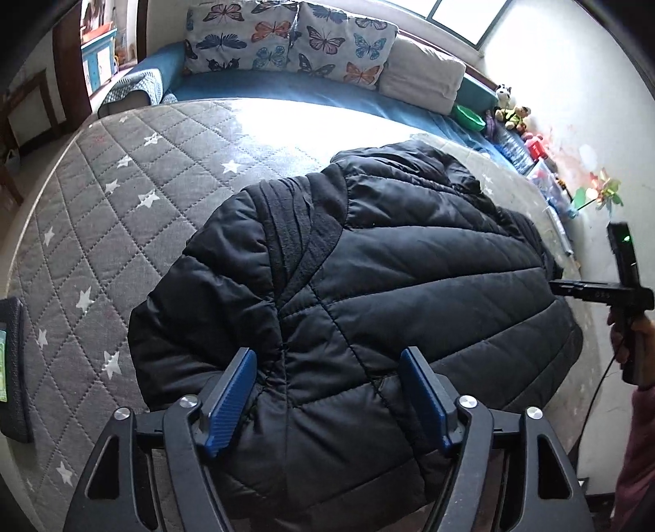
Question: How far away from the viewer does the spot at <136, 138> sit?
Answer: 0.256 m

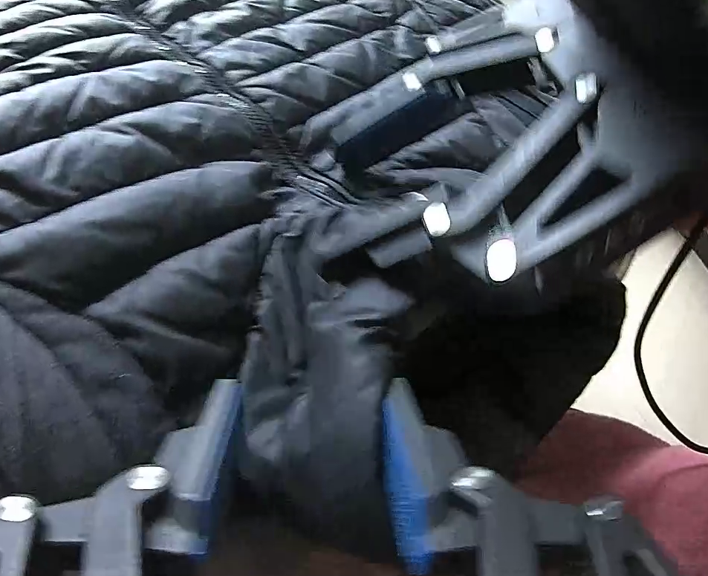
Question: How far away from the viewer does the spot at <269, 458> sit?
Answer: 0.131 m

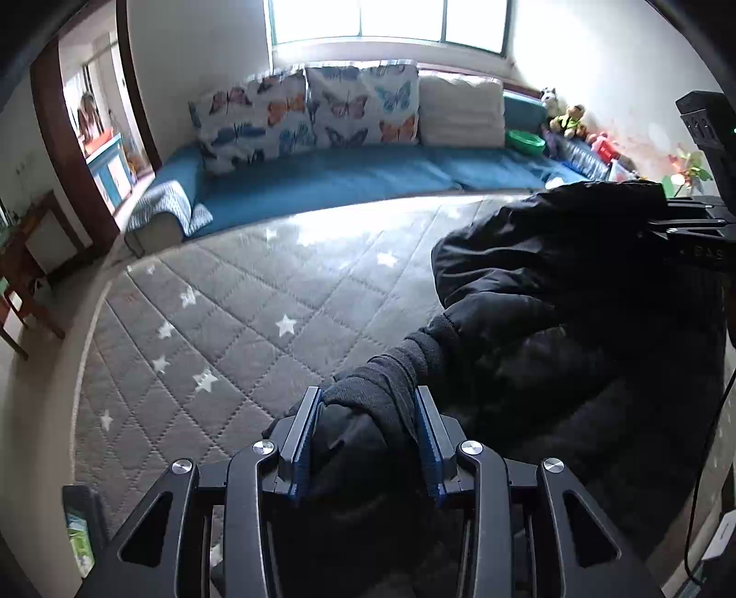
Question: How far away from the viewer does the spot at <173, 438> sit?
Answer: 0.232 m

